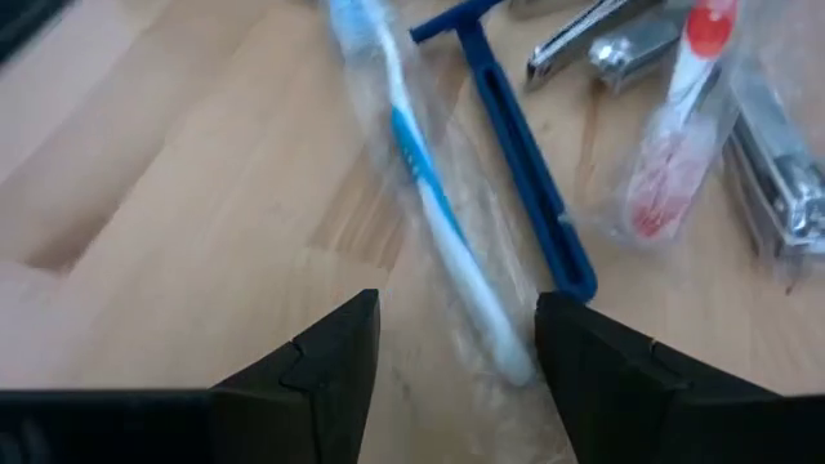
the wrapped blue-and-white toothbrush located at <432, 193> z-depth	12.3cm.
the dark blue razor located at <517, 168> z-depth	12.5cm.
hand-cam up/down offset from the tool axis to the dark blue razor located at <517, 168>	Up: 3.0cm.
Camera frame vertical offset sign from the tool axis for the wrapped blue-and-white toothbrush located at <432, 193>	Up.
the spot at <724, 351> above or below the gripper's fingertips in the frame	Below.
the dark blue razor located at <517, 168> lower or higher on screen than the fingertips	Higher.
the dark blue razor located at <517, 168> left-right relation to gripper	Right.
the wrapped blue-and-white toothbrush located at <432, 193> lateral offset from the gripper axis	Left: 0.5cm.
